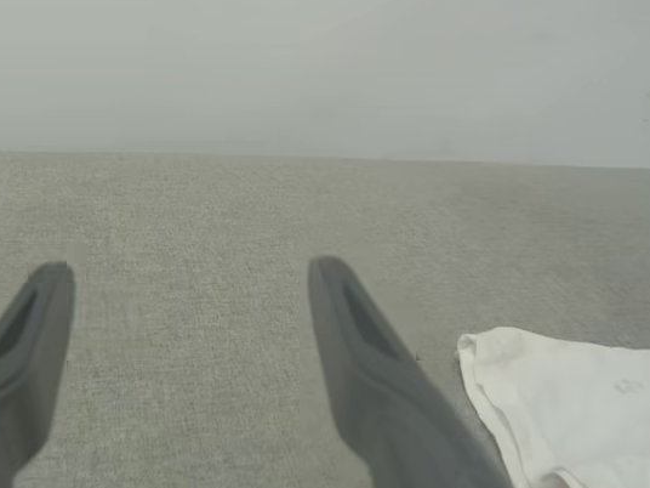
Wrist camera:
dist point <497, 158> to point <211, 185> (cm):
48.4
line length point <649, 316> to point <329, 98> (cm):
38.1
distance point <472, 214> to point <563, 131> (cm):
42.6
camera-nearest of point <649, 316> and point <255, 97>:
point <649, 316>
